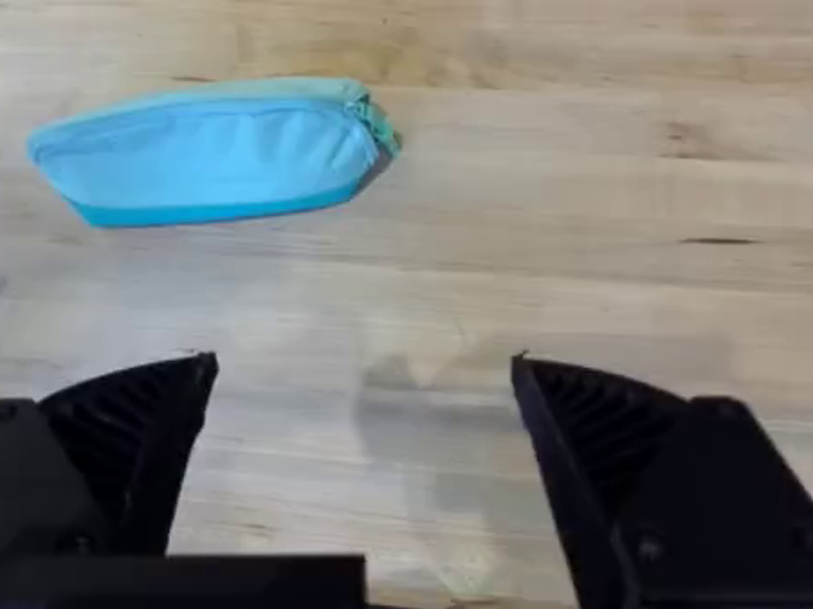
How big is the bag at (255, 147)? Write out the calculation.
True size ≈ 24.1 cm
Edge pixels: (42, 173), (395, 131)
Size in pixels = √((395 − 42)² + (173 − 131)²) = 355 px
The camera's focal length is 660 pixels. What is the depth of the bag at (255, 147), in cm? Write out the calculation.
Depth = focal length × true size / size in pixels = 660 × 24.1 / 355 = 44.8 cm
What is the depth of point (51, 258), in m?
0.515
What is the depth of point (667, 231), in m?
0.465
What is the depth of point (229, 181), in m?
0.452
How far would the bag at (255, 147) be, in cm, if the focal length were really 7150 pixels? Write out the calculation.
Depth = focal length × true size / size in pixels = 7150 × 24.1 / 355 = 485.4 cm
